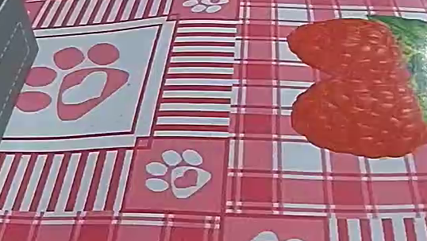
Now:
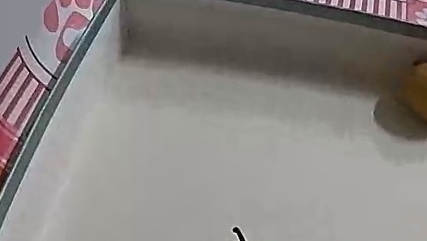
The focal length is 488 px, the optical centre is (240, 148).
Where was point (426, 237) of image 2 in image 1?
out of view
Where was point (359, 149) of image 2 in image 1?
out of view
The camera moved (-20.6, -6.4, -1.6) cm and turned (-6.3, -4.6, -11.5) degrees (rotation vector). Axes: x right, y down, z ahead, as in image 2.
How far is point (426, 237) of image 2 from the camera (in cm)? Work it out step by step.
In image 1: out of view, so can't triangulate
Depth ~ 17.2 cm
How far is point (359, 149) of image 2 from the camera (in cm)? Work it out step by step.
In image 1: out of view, so can't triangulate
Depth ~ 19.4 cm
